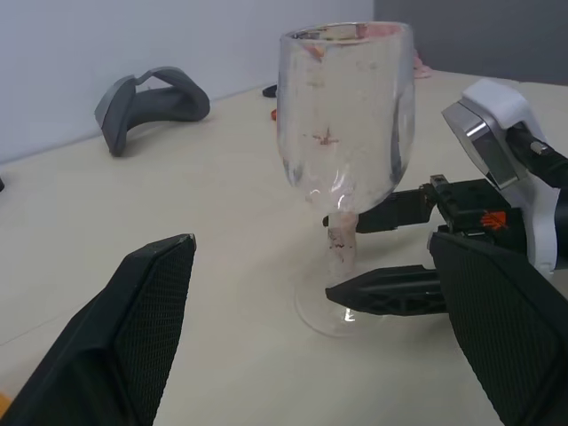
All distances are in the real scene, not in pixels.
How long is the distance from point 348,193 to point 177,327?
10.7cm

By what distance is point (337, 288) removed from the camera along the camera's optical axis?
208mm

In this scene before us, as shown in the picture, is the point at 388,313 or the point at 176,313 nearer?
the point at 176,313

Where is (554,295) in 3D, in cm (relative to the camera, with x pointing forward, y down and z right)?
(6.4, 1.5, 4.9)

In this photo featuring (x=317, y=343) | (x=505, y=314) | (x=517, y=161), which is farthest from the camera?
(x=317, y=343)

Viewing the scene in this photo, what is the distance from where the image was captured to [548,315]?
0.197 ft

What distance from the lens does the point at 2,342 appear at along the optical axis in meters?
0.253

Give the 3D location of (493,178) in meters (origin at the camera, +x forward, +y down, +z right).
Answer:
(0.163, -0.017, 0.098)

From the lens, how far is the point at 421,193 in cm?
24.2

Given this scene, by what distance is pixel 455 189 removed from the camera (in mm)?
211

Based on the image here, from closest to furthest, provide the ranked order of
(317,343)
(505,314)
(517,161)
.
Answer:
(505,314) → (517,161) → (317,343)

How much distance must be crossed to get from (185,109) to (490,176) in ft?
1.704

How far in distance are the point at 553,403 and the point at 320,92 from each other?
0.408 ft

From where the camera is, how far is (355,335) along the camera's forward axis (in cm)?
22.7

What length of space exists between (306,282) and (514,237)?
0.144 metres

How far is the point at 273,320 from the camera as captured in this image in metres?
0.245

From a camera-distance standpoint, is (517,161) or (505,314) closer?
(505,314)

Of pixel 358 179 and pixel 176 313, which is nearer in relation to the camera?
pixel 176 313

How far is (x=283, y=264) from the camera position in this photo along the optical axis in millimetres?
290

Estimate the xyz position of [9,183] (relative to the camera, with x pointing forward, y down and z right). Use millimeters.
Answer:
(478, -45, -381)

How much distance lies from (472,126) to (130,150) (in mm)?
501

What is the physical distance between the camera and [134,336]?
2.49 inches

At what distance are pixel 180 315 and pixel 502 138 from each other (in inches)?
5.78
